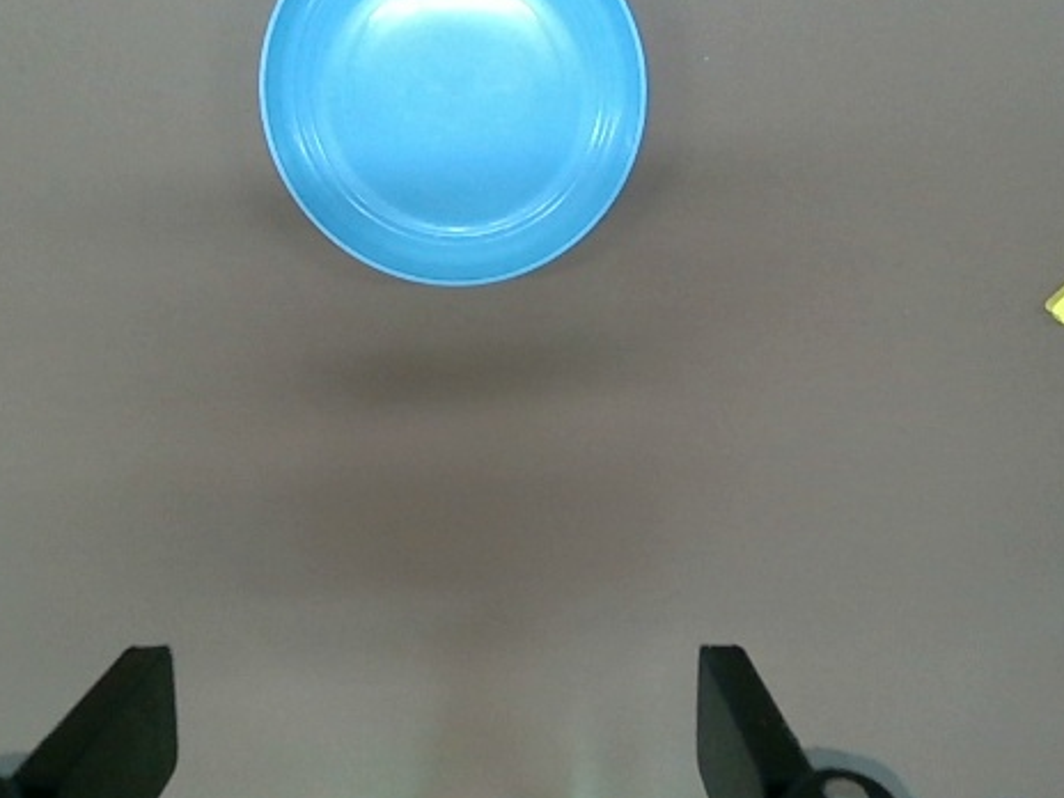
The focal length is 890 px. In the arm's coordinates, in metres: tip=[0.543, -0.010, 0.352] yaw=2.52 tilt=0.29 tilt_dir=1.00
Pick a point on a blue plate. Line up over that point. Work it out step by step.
Blue plate: at (455, 65)
Where the gripper would land: (466, 208)
Offset right in the image ≈ -0.004 m
Offset up in the image ≈ 0.076 m
Image right, in the arm's axes = (cos(yaw), sin(yaw)) = (cos(2.52), sin(2.52)) = (-0.813, 0.582)
Image up, in the arm's axes = (-sin(yaw), cos(yaw)) = (-0.582, -0.813)
Move = offset right × image right + offset up × image up = -0.004 × (-0.813, 0.582) + 0.076 × (-0.582, -0.813) = (-0.041, -0.064) m
New position = tip + move = (0.543, -0.010) + (-0.041, -0.064) = (0.502, -0.074) m
Length of the move = √((-0.041)² + (-0.064)²) = 0.076 m
Lined up before the move (within 0.02 m)? 0.076 ≥ 0.02, so no
